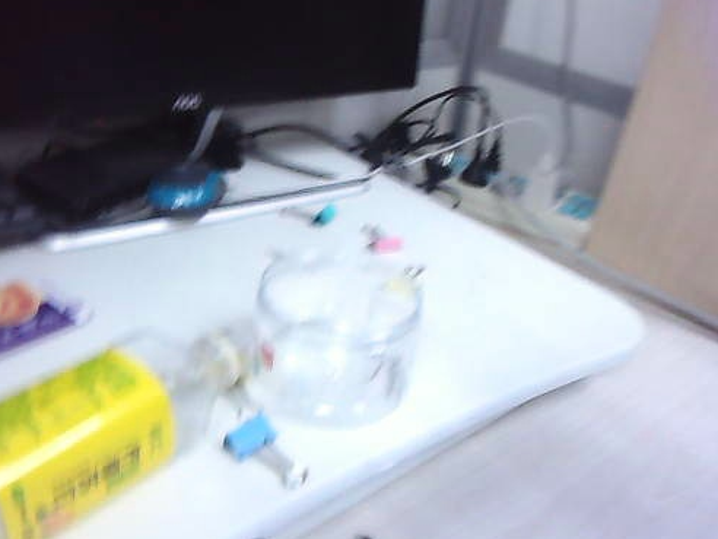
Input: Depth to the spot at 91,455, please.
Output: Around 0.290 m
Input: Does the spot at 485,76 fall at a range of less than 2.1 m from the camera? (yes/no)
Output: Yes
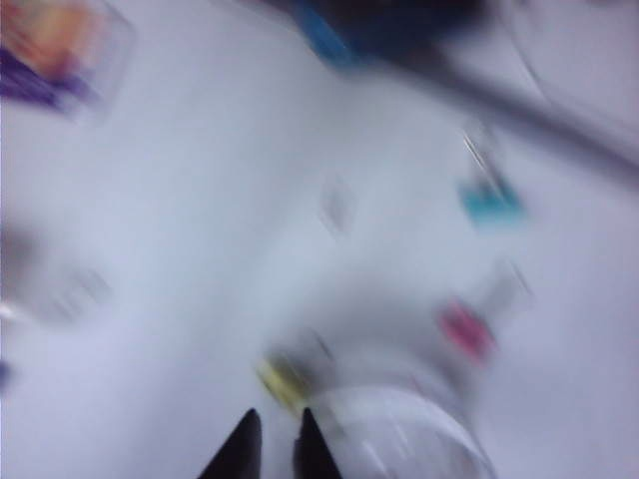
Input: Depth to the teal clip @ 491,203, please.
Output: Around 0.237 m
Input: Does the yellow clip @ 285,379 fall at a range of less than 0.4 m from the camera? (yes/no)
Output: Yes
